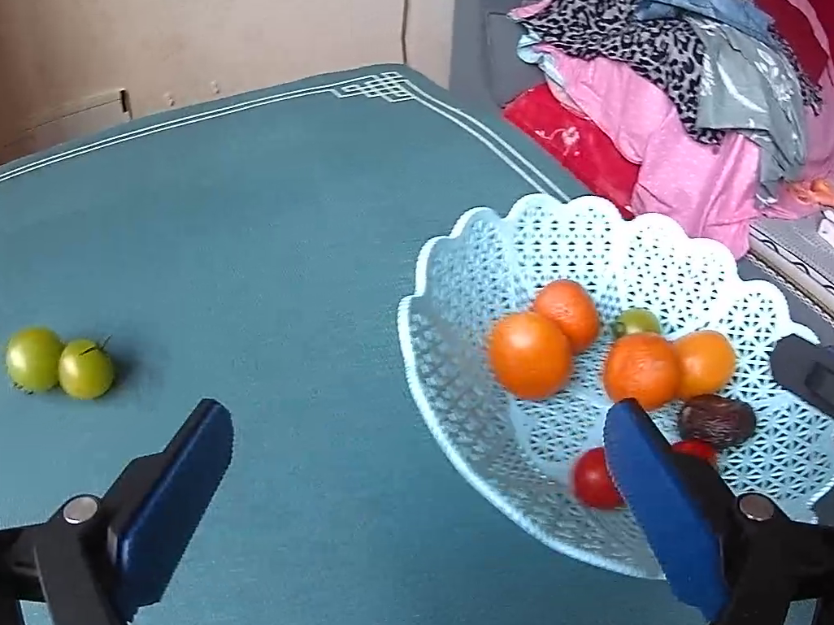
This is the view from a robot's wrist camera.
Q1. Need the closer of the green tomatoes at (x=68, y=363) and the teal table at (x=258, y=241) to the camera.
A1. The green tomatoes is in front.

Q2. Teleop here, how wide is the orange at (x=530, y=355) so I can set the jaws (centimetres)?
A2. Looks like 3.9 cm.

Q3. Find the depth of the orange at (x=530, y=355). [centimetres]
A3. The depth is 21.5 cm.

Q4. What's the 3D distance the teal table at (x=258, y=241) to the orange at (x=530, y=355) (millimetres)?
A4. roughly 189 mm

